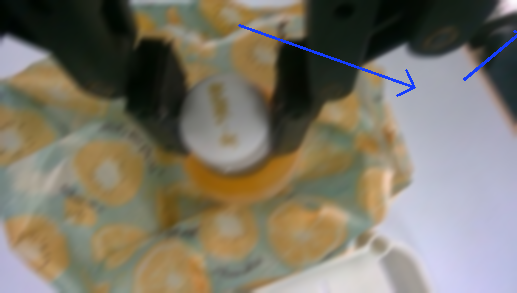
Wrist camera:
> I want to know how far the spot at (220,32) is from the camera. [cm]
20.2
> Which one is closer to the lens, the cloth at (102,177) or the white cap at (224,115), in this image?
white cap
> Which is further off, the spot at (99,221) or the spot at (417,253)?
spot at (417,253)
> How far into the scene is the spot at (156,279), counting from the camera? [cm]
17.5
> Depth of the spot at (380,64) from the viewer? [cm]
25.5
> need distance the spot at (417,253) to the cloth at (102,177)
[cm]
25.9
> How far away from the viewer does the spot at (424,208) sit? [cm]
23.3
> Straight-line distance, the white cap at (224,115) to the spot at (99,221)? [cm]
16.3
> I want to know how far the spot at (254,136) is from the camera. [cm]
8.8
